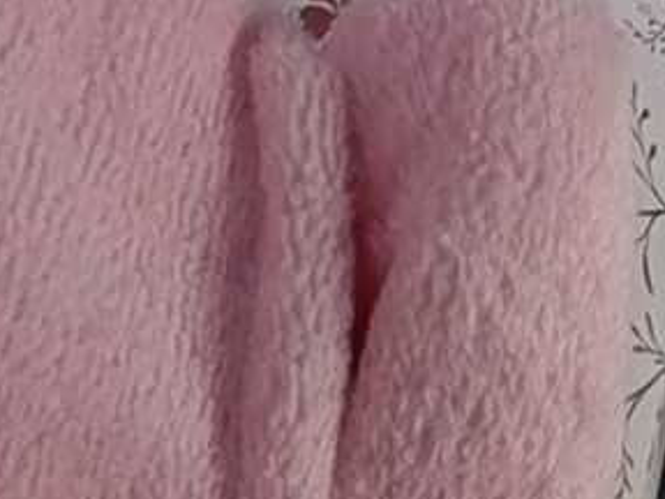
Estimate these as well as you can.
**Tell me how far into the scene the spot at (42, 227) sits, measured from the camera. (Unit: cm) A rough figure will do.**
I'd estimate 8cm.

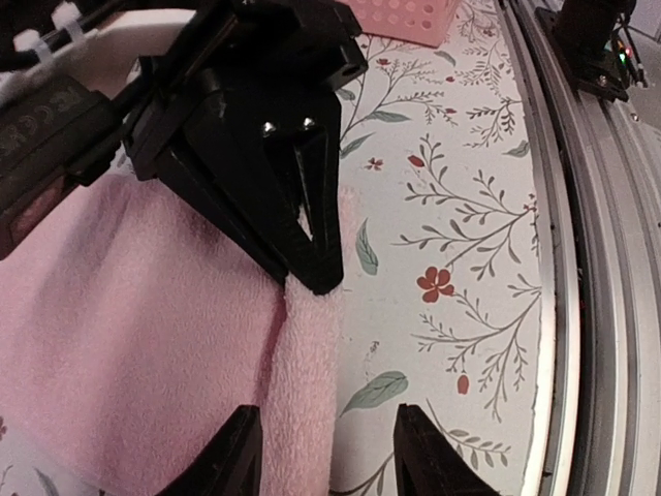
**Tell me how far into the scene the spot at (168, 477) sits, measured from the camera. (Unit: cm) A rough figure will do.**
I'd estimate 11cm.

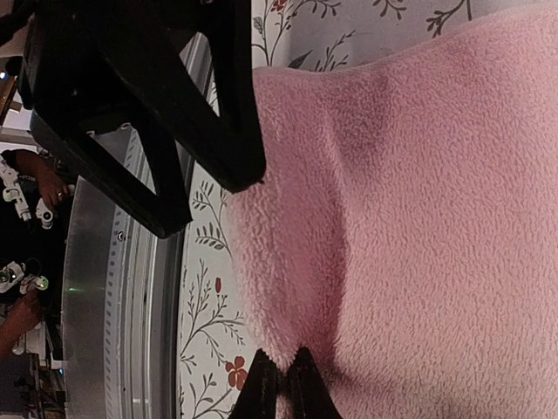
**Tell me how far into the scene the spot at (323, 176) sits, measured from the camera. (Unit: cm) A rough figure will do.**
I'd estimate 11cm.

